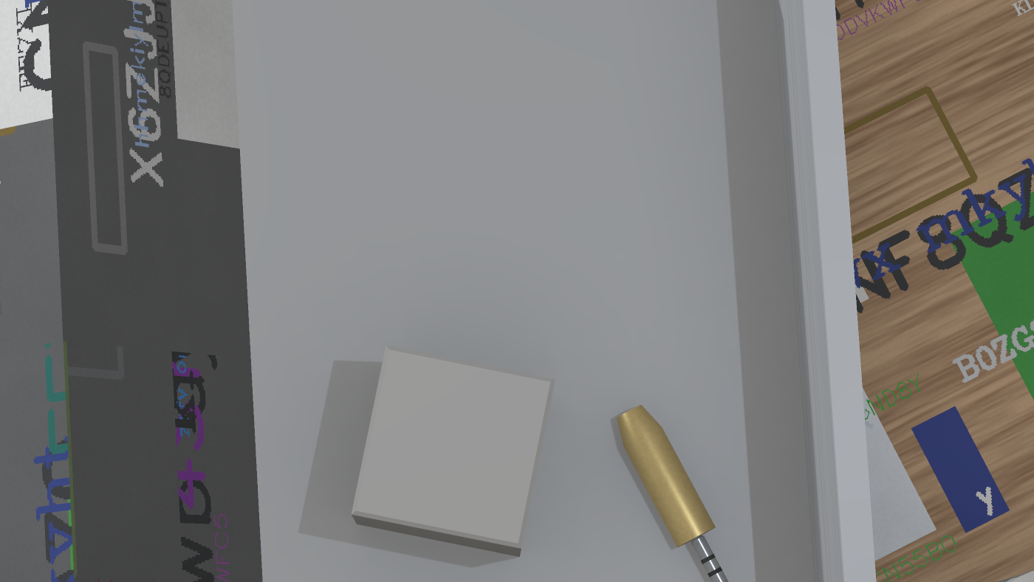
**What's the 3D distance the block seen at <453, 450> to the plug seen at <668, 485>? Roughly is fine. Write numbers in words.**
Six centimetres.

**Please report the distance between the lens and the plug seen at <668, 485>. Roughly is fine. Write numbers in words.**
Eighty-nine centimetres.

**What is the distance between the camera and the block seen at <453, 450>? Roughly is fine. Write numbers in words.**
Eighty-six centimetres.

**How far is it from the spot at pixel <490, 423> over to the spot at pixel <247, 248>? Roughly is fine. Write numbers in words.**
Eight centimetres.

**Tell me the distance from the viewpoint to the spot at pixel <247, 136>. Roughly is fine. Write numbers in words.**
Ninety-one centimetres.

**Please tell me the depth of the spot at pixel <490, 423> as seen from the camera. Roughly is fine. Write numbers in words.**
Eighty-six centimetres.

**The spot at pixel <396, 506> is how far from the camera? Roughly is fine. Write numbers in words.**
Eighty-six centimetres.

